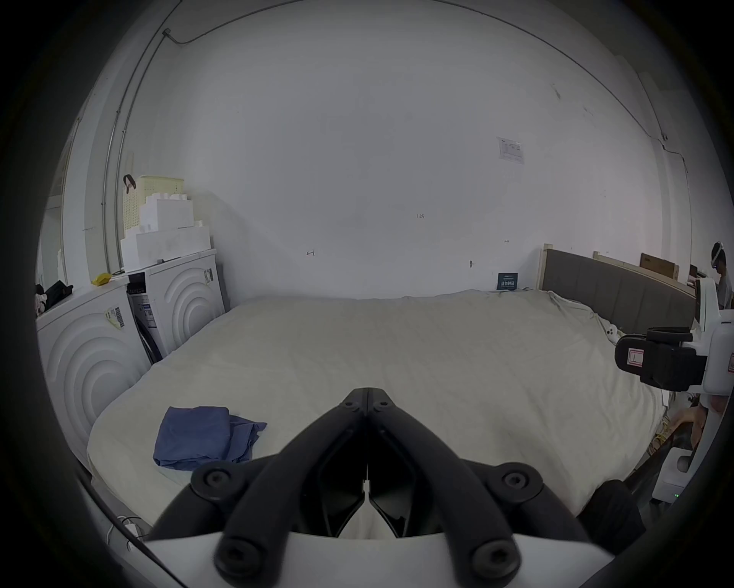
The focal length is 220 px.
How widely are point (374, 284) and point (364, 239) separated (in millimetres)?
273

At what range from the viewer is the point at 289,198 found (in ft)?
3.721

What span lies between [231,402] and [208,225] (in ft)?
4.122

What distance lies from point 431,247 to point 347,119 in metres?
0.929

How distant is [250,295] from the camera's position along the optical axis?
4.269 ft

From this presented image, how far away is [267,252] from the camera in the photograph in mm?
1224

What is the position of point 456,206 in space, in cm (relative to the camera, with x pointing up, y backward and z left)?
(52.9, -116.6, -53.2)

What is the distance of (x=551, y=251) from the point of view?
1.103 m

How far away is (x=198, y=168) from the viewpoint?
1.023 metres

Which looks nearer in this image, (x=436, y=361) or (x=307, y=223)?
(x=436, y=361)

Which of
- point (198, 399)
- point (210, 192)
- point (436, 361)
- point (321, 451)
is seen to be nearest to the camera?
point (321, 451)

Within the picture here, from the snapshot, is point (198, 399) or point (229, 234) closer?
point (198, 399)

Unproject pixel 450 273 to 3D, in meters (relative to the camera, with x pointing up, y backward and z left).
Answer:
(0.129, -1.283, -0.516)

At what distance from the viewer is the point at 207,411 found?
0.315 m

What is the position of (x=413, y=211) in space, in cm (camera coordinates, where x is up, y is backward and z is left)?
(48.1, -117.3, -26.4)

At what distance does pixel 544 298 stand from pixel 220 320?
179.3 centimetres

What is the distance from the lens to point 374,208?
116.7 centimetres

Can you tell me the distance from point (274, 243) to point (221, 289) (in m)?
0.536

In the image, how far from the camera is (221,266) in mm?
1239

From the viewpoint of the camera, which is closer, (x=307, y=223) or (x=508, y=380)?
(x=508, y=380)

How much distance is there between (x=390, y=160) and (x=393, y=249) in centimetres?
52.7

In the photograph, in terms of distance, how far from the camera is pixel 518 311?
3.025 ft

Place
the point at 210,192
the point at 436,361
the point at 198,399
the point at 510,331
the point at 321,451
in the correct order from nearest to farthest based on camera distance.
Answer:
the point at 321,451, the point at 198,399, the point at 436,361, the point at 510,331, the point at 210,192
